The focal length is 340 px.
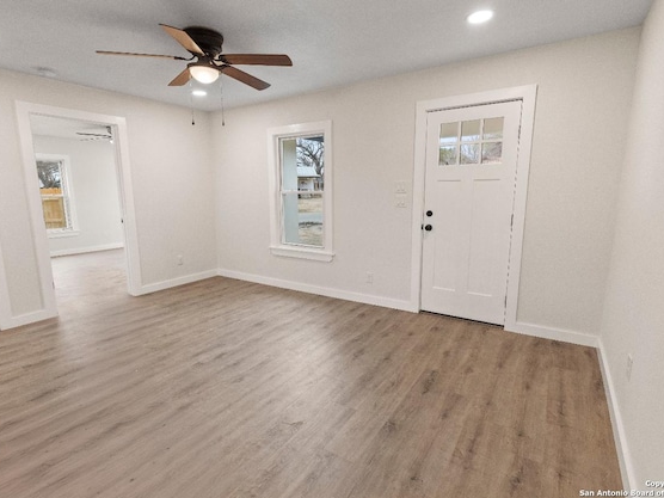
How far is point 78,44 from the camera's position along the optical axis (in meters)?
2.75

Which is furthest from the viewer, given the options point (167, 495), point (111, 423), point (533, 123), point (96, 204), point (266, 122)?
point (96, 204)

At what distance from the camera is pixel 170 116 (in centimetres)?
469

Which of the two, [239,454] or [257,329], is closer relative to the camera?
[239,454]

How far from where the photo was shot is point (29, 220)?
3.51 meters

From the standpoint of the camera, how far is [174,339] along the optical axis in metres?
3.14

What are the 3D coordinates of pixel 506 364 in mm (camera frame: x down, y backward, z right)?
(891, -2671, 1343)

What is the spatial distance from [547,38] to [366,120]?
5.67 ft

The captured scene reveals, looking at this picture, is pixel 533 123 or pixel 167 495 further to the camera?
pixel 533 123

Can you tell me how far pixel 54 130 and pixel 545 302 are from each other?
8.34m

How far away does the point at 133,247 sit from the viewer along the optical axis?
443 cm

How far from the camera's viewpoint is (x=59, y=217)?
7482 mm

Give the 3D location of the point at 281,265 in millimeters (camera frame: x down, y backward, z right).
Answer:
(237, -4863, -723)

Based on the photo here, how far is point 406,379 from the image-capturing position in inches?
97.5

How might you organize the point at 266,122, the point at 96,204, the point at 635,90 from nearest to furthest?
the point at 635,90 → the point at 266,122 → the point at 96,204

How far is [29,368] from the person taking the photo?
8.54 ft

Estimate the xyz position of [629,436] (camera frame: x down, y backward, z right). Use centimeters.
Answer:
(88, -163, 139)

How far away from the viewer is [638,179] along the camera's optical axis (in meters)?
2.09

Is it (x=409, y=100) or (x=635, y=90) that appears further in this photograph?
(x=409, y=100)

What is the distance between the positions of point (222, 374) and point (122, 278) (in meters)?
3.82

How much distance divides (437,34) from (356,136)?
1421 millimetres

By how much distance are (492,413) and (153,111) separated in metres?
4.96

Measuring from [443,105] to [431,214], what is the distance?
106cm
